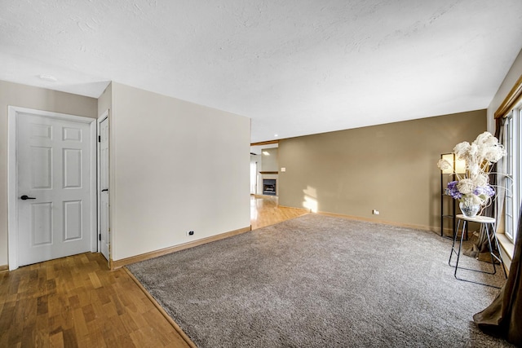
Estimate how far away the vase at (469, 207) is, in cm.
255.3
